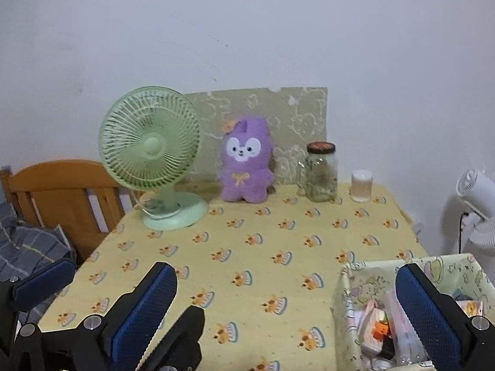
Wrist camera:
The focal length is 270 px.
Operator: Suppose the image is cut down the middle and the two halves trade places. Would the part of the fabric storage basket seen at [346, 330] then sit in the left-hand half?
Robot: yes
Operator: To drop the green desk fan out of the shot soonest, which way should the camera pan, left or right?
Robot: right
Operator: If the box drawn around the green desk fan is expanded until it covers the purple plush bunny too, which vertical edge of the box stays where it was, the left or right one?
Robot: left
